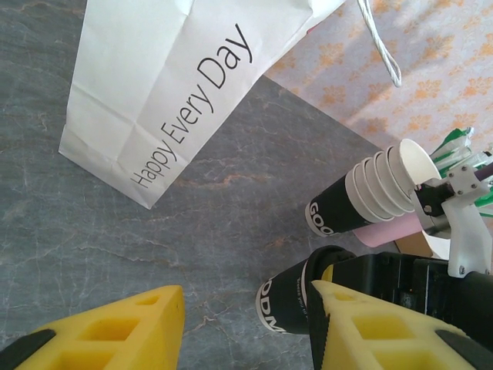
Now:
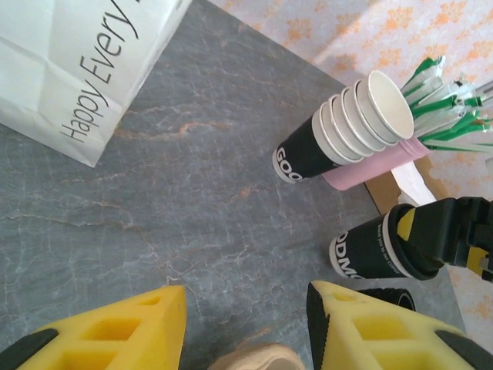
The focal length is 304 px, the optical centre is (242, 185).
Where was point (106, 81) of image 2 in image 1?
[179, 141]
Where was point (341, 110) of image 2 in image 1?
[374, 172]
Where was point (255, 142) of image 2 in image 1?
[290, 196]
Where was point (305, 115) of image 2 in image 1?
[337, 172]
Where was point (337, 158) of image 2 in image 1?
[369, 216]
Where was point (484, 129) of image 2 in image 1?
out of view
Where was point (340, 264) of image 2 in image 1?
hidden
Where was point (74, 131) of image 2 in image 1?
[142, 178]
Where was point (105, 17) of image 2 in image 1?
[190, 97]
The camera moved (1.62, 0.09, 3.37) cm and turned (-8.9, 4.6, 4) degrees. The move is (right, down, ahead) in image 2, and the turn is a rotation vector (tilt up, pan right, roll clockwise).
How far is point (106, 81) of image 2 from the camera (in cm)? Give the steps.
In image 1: (179, 141)
Lens distortion: small
Corrected for the turn = (179, 141) rotated by (8.9, -4.6, -4) degrees = (146, 96)
Shift in x = 146 − 106 = 40 px
Pixels from centre = 146 − 242 = -96 px
Depth = (focal length × move right − pixels from centre × move ahead) / shift = (304 × 1.62 − (-96) × 3.37) / 40 = (492.48 − (-323.52)) / 40 = 816 / 40 = 20.4 cm
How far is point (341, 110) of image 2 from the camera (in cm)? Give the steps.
In image 1: (374, 172)
Lens distortion: small
Corrected for the turn = (374, 172) rotated by (8.9, -4.6, -4) degrees = (345, 117)
Shift in y = 117 − 110 = 7 px, too small to triangulate
Depth by eye ≈ 34.6 cm
